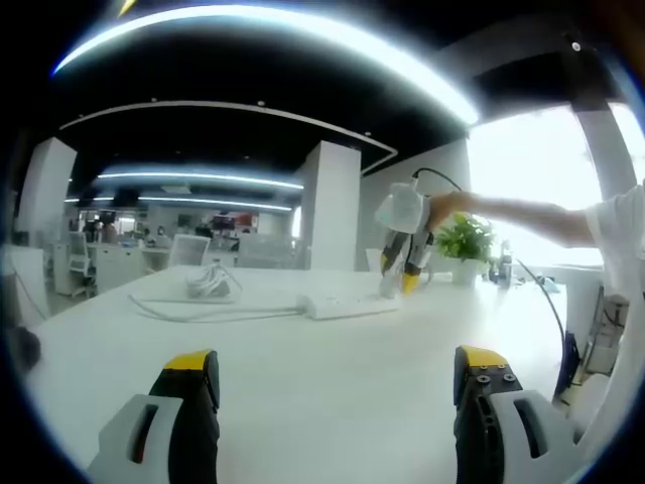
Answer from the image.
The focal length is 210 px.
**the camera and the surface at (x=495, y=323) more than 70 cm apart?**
No.

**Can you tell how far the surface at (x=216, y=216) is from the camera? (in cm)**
Approximately 462.2 cm.

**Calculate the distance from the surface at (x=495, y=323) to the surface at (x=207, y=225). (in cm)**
Approximately 547.5 cm.

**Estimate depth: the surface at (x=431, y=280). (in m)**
Approximately 1.025 m.

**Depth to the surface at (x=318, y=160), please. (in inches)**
Approximately 119.9 in.

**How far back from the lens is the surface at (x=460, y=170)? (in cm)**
Approximately 230.7 cm.

